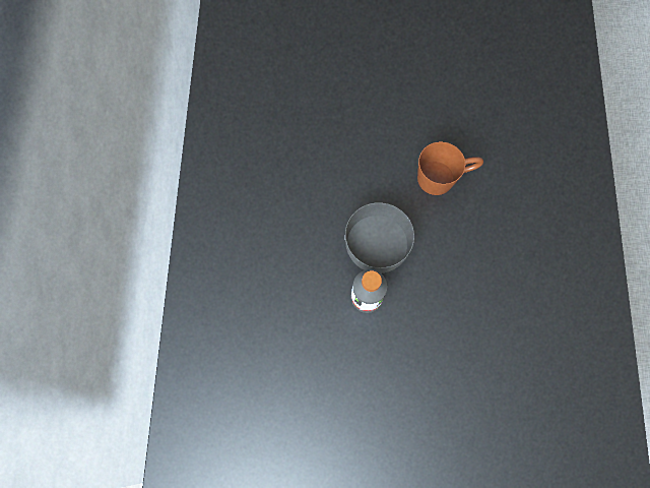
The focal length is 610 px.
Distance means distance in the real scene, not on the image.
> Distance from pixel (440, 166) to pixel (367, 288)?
Roughly 12.5in.
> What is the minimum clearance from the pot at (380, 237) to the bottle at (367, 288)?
Roughly 0.4in.
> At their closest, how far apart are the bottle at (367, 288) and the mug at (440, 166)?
Roughly 7.5in.
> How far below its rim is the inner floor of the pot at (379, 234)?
Roughly 1.9in.
